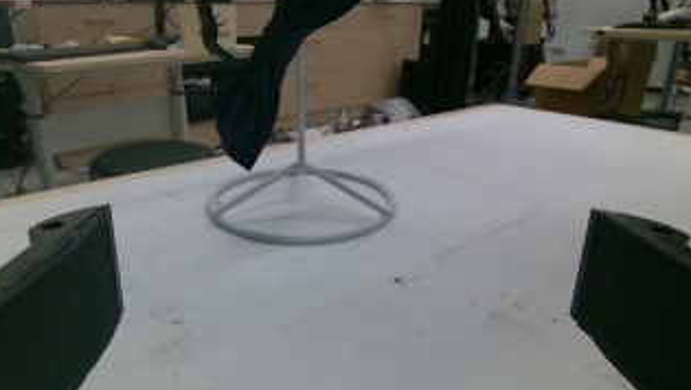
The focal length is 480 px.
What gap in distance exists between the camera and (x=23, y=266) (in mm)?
62

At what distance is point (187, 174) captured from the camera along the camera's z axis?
0.41 meters

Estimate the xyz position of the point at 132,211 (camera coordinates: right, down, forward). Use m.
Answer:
(-0.153, 0.012, 0.330)

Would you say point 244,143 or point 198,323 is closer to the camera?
point 198,323

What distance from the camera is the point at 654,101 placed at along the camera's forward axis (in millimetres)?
3717

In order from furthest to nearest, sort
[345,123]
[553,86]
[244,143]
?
[345,123] > [553,86] > [244,143]

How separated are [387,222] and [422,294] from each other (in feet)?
0.29

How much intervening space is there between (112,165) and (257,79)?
100.9 cm

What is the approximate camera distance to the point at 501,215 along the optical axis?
0.34 meters

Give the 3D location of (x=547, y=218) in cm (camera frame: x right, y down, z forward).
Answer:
(13.9, 1.6, 34.4)

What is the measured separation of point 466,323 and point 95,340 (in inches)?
7.11

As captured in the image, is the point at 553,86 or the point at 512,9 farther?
the point at 512,9

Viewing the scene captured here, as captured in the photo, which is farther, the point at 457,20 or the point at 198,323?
the point at 457,20

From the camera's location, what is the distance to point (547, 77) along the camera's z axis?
2190 millimetres

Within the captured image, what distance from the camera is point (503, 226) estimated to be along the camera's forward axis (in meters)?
0.33

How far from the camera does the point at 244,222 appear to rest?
31.9 centimetres

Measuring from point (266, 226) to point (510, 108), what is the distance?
0.51 meters

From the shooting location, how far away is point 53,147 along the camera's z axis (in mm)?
1622

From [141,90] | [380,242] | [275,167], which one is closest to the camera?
[380,242]

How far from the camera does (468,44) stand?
2.43m

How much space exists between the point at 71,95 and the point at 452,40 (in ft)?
6.23

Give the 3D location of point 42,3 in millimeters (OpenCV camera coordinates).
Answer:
(-962, -612, 1428)

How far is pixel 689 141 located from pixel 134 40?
1558 millimetres
